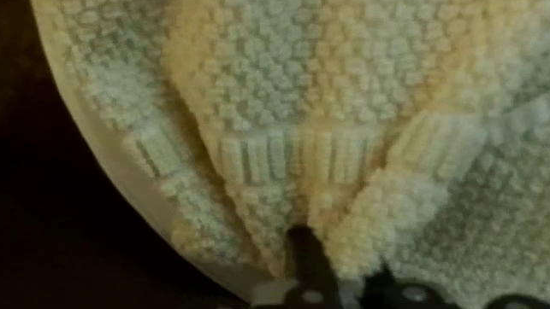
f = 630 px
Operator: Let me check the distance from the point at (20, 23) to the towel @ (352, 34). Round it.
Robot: The point at (20, 23) and the towel @ (352, 34) are 10 cm apart.
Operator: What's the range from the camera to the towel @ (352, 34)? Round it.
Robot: From the lens, the towel @ (352, 34) is about 16 cm away.
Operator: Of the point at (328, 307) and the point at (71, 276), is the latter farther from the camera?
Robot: yep
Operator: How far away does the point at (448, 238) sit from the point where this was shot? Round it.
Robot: The point at (448, 238) sits 18 cm from the camera.
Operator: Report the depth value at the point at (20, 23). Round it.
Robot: The depth of the point at (20, 23) is 19 cm.
